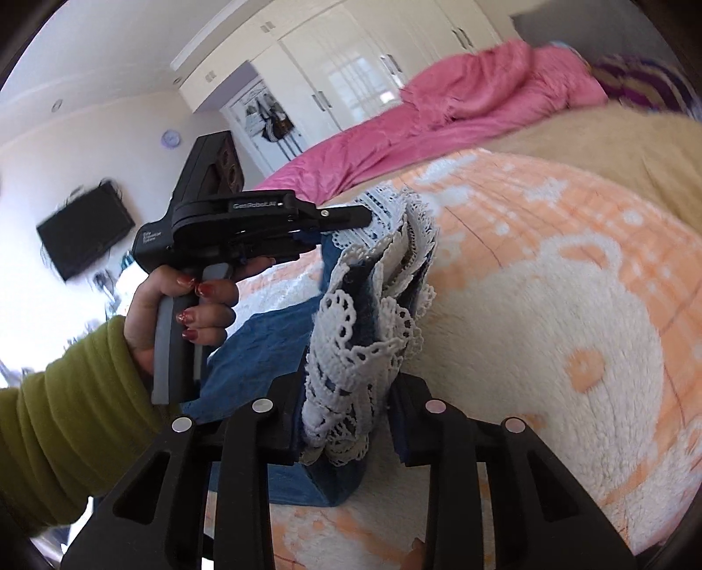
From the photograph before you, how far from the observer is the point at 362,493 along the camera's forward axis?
0.116 m

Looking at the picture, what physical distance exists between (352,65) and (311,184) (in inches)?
83.56

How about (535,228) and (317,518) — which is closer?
(317,518)

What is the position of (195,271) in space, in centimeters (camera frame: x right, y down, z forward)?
(-11.0, -1.2, 17.1)

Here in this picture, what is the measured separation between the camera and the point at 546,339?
0.407ft

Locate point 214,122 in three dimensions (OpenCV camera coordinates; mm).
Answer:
(-1761, -2177, 2717)

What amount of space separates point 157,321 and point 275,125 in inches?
141.53

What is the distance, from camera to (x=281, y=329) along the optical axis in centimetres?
29.2

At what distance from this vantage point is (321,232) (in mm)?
215

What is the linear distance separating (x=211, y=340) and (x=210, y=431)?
0.114 meters

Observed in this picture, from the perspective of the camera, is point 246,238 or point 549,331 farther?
point 246,238

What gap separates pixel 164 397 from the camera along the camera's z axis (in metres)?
0.146

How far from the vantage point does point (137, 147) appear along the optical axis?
1699mm

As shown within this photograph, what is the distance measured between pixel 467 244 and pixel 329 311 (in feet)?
0.724

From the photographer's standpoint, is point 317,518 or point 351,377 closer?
point 351,377

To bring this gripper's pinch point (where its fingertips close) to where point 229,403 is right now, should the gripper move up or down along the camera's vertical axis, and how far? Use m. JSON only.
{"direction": "down", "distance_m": 0.079}

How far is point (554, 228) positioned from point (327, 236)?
0.209 m

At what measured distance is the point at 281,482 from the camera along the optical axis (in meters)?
0.140

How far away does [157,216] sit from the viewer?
1.854 m

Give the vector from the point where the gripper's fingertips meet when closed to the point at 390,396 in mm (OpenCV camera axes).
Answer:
(14, 3, -38)

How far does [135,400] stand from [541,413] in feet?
0.827

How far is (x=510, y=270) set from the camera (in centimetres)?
18.8

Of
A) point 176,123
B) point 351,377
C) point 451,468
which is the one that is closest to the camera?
point 451,468

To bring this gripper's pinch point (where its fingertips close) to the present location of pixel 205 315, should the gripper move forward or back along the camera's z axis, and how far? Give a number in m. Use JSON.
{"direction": "forward", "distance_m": 0.036}

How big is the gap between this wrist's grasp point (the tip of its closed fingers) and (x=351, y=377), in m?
0.054

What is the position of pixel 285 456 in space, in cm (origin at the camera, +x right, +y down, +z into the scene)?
(-1.8, 4.7, 6.4)

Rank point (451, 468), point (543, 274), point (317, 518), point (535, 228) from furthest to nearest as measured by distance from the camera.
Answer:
point (535, 228) → point (543, 274) → point (317, 518) → point (451, 468)
